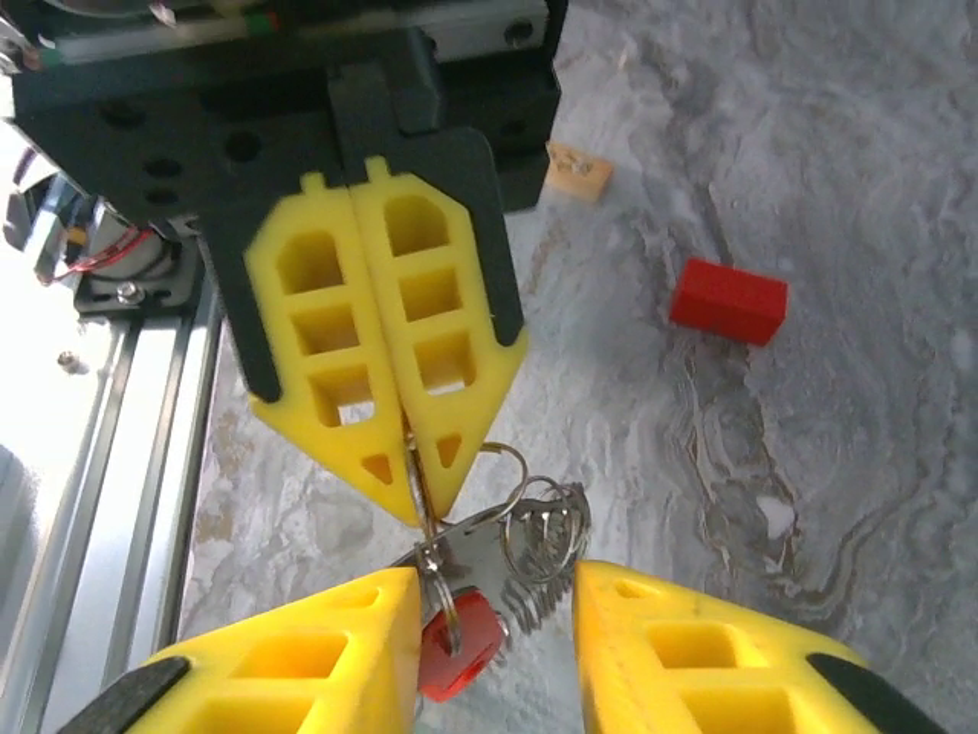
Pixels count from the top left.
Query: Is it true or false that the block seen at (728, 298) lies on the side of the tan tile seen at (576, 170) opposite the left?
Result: true
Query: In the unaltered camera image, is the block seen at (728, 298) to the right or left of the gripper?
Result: right
